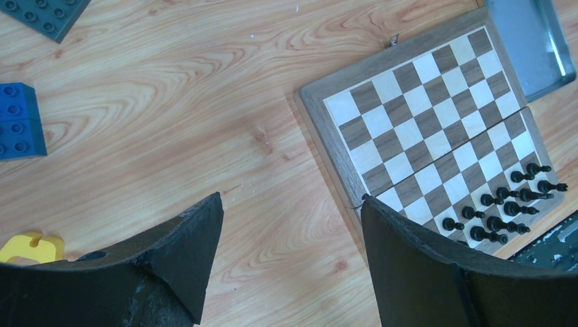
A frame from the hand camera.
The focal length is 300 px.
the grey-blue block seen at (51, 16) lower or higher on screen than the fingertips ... Higher.
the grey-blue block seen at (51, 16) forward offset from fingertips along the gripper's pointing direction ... 19.5 cm.
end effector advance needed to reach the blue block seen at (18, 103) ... 11.9 cm.
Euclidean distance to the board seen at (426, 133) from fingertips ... 26.2 cm.
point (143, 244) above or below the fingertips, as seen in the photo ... Below.
